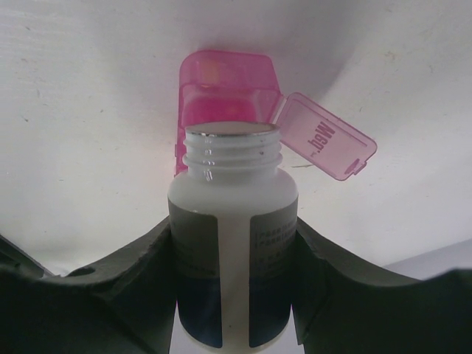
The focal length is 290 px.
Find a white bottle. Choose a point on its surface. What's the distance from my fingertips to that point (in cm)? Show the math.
Where the fingertips would meet: pixel (234, 213), depth ≈ 14.9 cm
White bottle: pixel (233, 202), depth ≈ 9.0 cm
Forward = object depth − fingertip depth = 9.0 − 14.9 = -5.9 cm
Right of the fingertips ≈ 0.0 cm
Down from the fingertips ≈ -1.0 cm
Straight-line distance = √(forward² + right² + down²) = √((-5.9)² + 0.0² + (-1.0)²) = 6.0 cm
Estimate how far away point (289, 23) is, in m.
0.11
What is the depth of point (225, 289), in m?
0.10
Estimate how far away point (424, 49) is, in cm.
12.6
